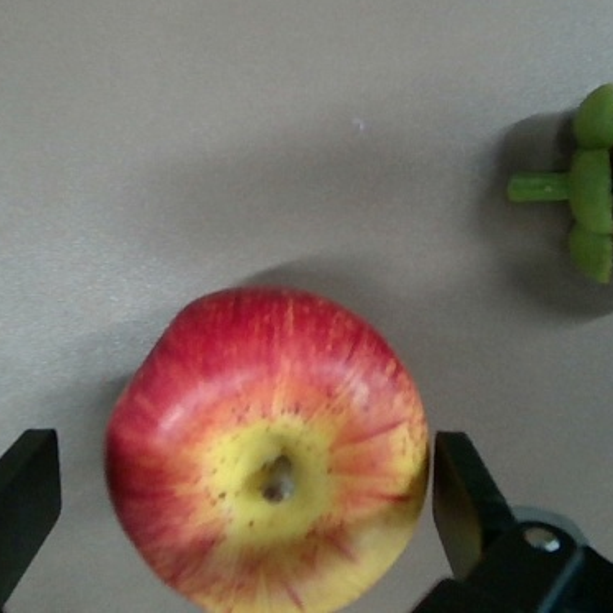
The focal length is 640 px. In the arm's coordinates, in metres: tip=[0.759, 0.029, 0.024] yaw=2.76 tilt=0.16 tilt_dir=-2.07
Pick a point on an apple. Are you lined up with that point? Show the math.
Apple: at (267, 449)
Spot straight below the gripper: (246, 466)
Offset right in the image ≈ 0.006 m
Offset up in the image ≈ 0.014 m
Image right, in the arm's axes = (cos(yaw), sin(yaw)) = (cos(2.76), sin(2.76)) = (-0.928, 0.372)
Image up, in the arm's axes = (-sin(yaw), cos(yaw)) = (-0.372, -0.928)
Move = offset right * image right + offset up * image up = 0.006 * (-0.928, 0.372) + 0.014 * (-0.372, -0.928) = (-0.011, -0.011) m
Target = tip + move = (0.759, 0.029) + (-0.011, -0.011) = (0.748, 0.018) m
Distance to move = sqrt((-0.011)^2 + (-0.011)^2) = 0.016 m
Lined up (within 0.02 m)? 0.016 < 0.02, so yes
